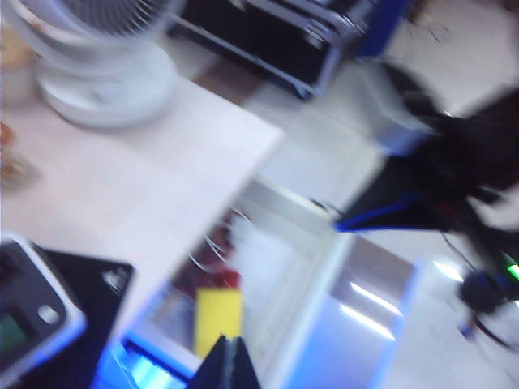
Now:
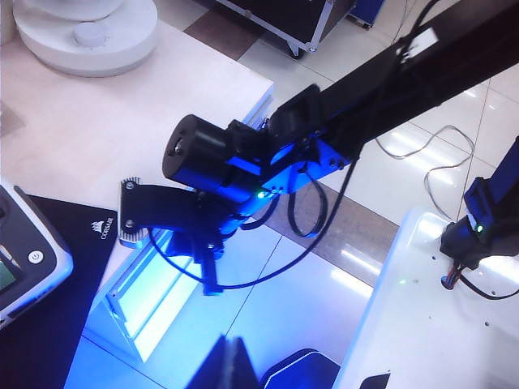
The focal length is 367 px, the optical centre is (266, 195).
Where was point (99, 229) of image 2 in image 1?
[114, 285]
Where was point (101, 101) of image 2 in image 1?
[117, 153]
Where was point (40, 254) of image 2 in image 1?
[53, 312]
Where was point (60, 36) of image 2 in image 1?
[79, 93]
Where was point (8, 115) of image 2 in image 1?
[27, 169]
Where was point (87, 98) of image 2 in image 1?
[103, 150]
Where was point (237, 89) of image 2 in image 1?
[247, 138]
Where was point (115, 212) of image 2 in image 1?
[128, 267]
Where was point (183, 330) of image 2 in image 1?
hidden
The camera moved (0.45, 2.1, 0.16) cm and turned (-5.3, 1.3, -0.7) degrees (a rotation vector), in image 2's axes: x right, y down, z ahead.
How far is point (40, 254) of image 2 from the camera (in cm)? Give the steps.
Match in image 1: (53, 312)
Lens distortion: small
Corrected for the turn = (53, 312) rotated by (5.3, -1.3, 0.7) degrees = (46, 274)
Parallax in y = 274 - 254 = 20 px
Pixels from centre = 274 - 195 = 79 px
Depth = (focal length * move down - pixels from centre * move ahead) / parallax = (367 * 2.1 - 79 * 0.16) / 20 = (770.7 - 12.64) / 20 = 758.06 / 20 = 37.9 cm
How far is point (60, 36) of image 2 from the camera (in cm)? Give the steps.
Match in image 1: (79, 93)
Lens distortion: small
Corrected for the turn = (79, 93) rotated by (5.3, -1.3, 0.7) degrees = (64, 51)
Parallax in y = 51 - 36 = 15 px
Pixels from centre = 51 - 195 = -144 px
Depth = (focal length * move down - pixels from centre * move ahead) / parallax = (367 * 2.1 - (-144) * 0.16) / 15 = (770.7 - (-23.04)) / 15 = 793.74 / 15 = 52.9 cm
